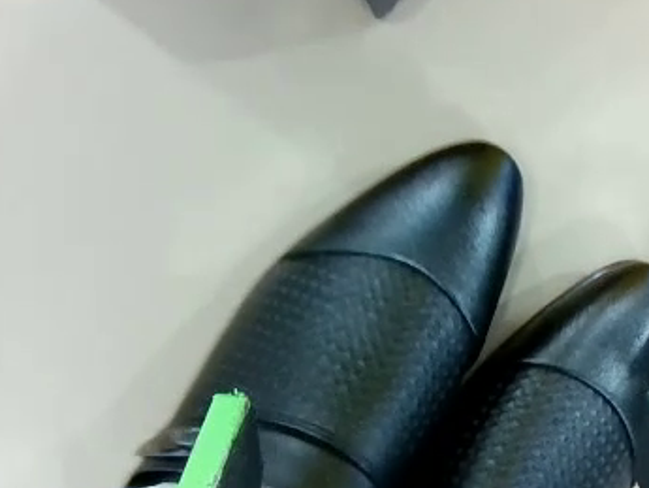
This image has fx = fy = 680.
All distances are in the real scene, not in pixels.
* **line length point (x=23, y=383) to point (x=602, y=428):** 0.25m.
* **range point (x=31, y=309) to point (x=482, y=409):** 0.20m.
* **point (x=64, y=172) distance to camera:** 0.30m.
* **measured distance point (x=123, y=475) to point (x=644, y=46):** 0.32m.
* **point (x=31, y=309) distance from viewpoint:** 0.30m.
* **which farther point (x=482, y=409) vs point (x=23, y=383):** Point (x=23, y=383).
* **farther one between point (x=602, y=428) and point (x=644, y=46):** Point (x=644, y=46).
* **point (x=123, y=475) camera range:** 0.29m.
